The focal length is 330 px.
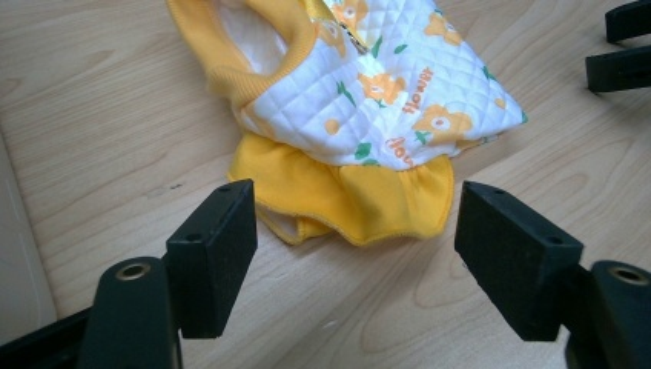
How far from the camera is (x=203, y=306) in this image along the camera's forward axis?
0.229 feet

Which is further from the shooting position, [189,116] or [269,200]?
[189,116]

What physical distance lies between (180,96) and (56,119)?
0.064 m

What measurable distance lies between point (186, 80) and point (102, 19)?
0.087 m

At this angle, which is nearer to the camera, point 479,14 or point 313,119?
point 313,119

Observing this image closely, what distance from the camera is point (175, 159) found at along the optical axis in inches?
6.68

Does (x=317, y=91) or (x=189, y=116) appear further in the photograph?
(x=189, y=116)

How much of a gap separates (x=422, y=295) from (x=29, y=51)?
26.3cm

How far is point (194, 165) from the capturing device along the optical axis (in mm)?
168

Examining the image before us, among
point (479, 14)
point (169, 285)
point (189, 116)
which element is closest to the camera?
point (169, 285)

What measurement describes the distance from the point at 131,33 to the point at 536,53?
11.00 inches

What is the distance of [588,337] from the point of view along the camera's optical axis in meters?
0.061

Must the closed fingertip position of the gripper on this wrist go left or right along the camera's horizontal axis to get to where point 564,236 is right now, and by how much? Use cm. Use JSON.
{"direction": "right", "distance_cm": 4.0}

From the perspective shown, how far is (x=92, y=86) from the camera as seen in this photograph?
0.191 metres

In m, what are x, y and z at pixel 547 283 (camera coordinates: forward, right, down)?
(0.067, 0.045, 0.020)

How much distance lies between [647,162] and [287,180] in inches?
8.12

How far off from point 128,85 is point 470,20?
0.795 feet

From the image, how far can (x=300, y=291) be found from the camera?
0.140 meters

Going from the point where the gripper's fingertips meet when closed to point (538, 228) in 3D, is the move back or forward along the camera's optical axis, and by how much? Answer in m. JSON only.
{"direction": "back", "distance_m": 0.042}

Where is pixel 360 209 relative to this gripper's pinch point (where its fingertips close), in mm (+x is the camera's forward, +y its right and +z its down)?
(22, 4, 3)

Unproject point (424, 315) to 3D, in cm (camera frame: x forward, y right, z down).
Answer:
(13.8, 4.1, 5.4)

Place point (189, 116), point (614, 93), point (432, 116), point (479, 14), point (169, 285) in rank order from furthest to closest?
point (479, 14) > point (614, 93) > point (189, 116) > point (432, 116) > point (169, 285)

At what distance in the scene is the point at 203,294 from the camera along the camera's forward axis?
0.227 ft

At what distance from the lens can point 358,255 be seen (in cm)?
15.0

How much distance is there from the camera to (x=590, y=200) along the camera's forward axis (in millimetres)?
174

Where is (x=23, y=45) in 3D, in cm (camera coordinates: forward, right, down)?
(20.5, -18.6, -8.6)

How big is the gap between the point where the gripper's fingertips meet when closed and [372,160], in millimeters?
37
